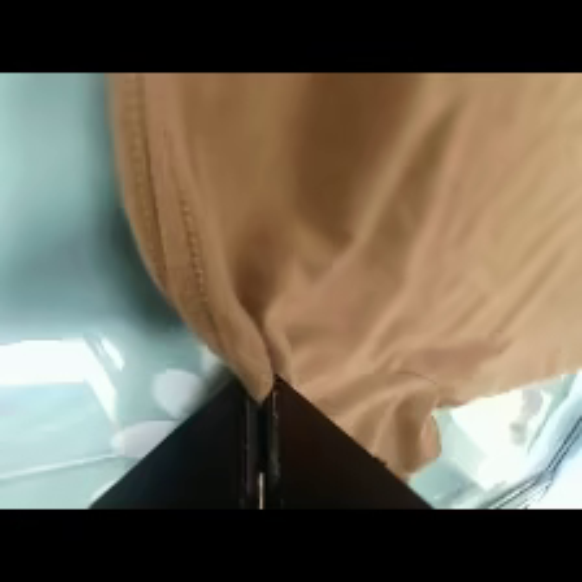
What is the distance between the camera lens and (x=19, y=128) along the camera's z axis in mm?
115

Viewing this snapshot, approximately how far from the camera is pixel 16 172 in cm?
11.8

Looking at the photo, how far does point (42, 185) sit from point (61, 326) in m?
0.04

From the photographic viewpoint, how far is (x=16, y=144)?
0.380 feet

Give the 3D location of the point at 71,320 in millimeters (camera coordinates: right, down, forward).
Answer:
(-46, 5, 145)

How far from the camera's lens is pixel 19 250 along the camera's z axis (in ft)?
0.42

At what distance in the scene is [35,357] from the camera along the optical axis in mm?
144

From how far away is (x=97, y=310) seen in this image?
0.484 ft

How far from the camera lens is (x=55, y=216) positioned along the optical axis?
0.13m

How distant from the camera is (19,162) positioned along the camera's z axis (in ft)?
0.39

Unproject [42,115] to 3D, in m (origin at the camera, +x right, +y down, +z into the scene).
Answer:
(-0.042, -0.035, 0.116)

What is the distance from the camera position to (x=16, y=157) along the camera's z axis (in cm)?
11.7

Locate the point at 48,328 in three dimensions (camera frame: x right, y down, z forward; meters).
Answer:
(-0.051, 0.006, 0.142)
